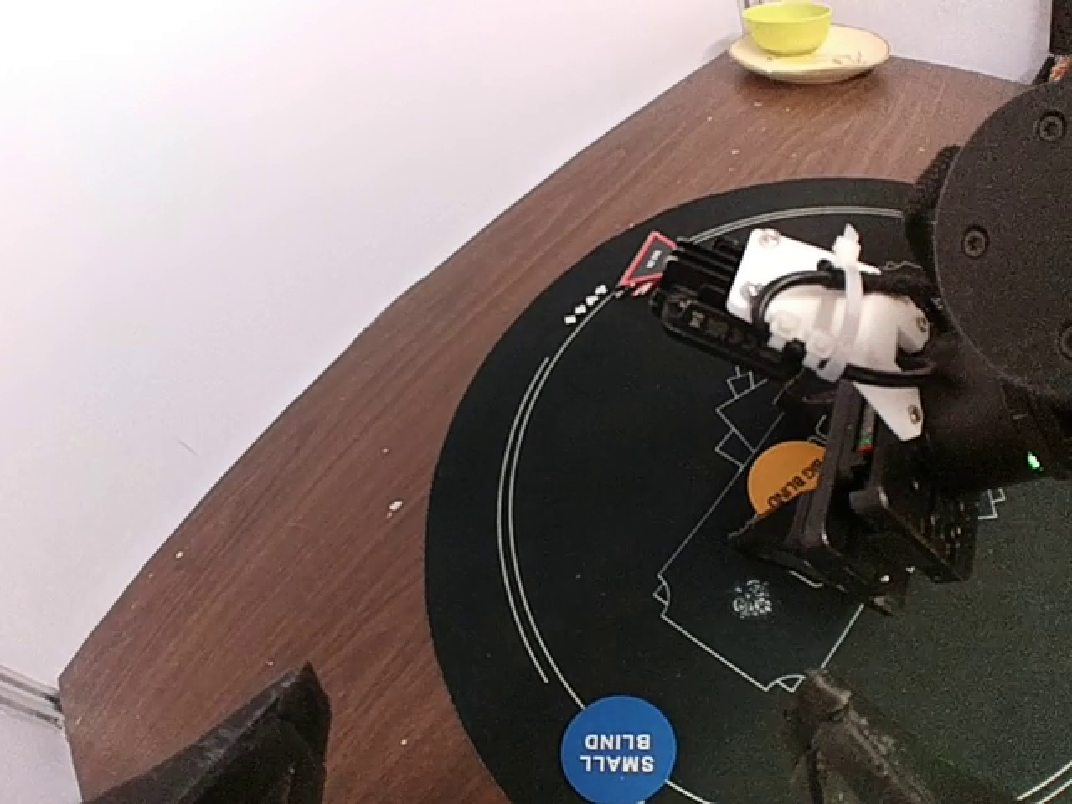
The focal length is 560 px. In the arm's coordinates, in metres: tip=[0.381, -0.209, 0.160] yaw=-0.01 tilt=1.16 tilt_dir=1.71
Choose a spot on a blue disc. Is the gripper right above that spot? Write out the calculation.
Blue disc: pixel (620, 744)
Spot straight below the gripper: (671, 768)
Gap right in the picture ≈ -0.020 m
Gap up in the picture ≈ 0.012 m
Picture right, in the arm's axes = (cos(yaw), sin(yaw)) = (cos(-0.01), sin(-0.01)) = (1.000, -0.010)
Picture up, in the arm's axes = (-sin(yaw), cos(yaw)) = (0.010, 1.000)
Move = gap right × picture right + gap up × picture up = -0.020 × (1.000, -0.010) + 0.012 × (0.010, 1.000) = (-0.020, 0.012) m
New position = tip + move = (0.381, -0.209) + (-0.020, 0.012) = (0.361, -0.197) m
Length of the move = √((-0.020)² + 0.012²) = 0.023 m
Lined up (within 0.02 m)? 0.023 ≥ 0.02, so no
